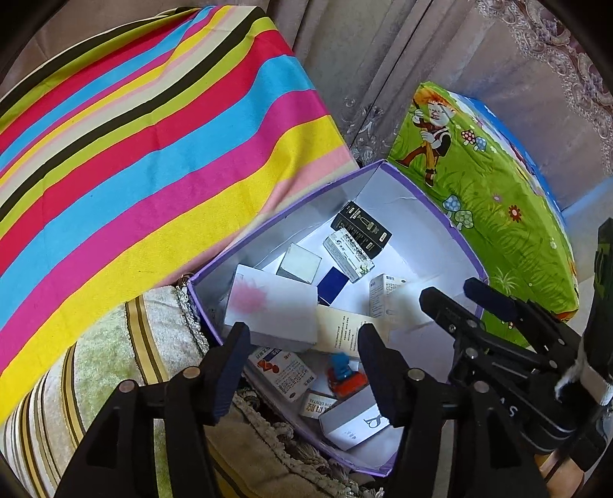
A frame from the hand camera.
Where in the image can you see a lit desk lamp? This photo doesn't show any lit desk lamp.
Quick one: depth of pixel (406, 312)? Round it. Maybe 12 inches.
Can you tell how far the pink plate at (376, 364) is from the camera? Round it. I can't answer that: there isn't a pink plate in the photo.
